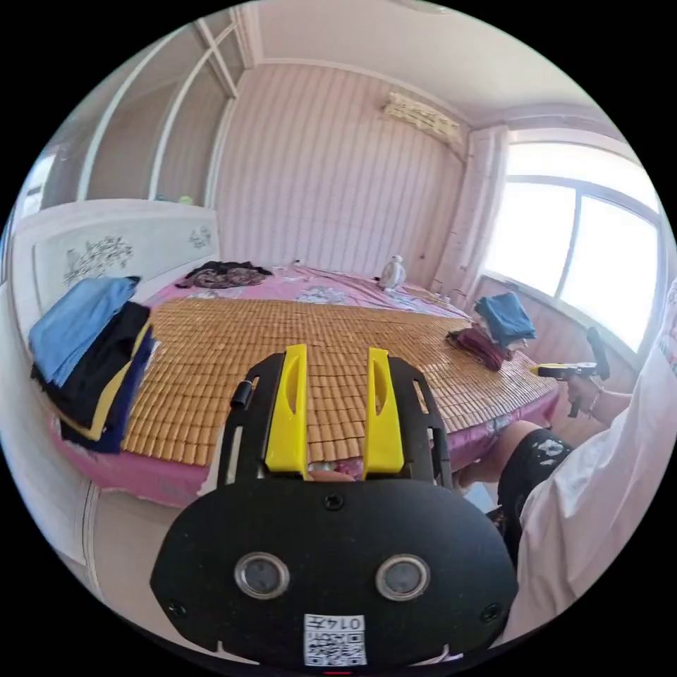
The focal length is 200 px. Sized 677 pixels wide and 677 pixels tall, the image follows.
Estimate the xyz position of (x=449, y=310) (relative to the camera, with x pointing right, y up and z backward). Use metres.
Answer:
(1.085, 0.342, -1.785)

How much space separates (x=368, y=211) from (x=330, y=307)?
6.003 ft

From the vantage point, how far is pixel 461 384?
729 millimetres

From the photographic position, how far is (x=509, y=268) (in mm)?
1766

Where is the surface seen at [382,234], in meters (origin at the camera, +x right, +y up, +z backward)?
(0.569, 1.492, -2.408)

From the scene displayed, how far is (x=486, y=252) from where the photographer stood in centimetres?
188.8

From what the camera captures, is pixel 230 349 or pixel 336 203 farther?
pixel 336 203

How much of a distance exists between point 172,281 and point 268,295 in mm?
823

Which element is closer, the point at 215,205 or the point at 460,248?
the point at 215,205

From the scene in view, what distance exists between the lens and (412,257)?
2.648m

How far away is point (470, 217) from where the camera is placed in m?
1.956

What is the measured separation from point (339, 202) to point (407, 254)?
119.7cm

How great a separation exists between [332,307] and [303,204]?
1700 mm

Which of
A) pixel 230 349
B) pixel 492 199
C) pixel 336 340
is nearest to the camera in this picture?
pixel 230 349

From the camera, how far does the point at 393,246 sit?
99.16 inches

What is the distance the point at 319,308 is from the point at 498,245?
2.485 m

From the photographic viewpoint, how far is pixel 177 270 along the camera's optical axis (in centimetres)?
119.3

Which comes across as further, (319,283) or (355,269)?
(355,269)

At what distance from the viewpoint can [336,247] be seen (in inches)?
94.75

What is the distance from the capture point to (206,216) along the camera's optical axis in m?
1.544

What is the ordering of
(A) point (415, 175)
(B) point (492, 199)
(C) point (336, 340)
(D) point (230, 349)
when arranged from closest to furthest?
(D) point (230, 349) < (C) point (336, 340) < (B) point (492, 199) < (A) point (415, 175)

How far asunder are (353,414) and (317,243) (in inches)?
93.08

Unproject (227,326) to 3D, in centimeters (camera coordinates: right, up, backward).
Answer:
(-51.2, 8.6, -81.4)
